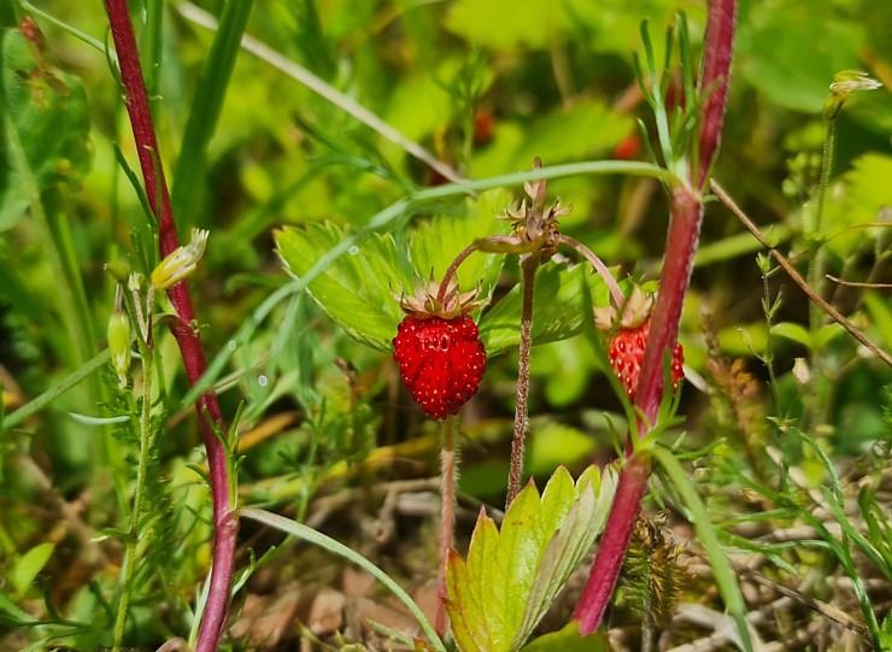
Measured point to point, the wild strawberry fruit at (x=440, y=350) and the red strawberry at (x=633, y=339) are 2.5cm apart.
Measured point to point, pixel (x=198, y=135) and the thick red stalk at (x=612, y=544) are 9.4cm apart.
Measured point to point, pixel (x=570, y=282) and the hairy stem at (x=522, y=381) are 2.2cm apart.
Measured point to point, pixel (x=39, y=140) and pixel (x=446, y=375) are 8.6cm apart.
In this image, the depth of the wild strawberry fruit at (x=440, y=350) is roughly 18.8cm.
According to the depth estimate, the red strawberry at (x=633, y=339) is 18.5cm from the camera.
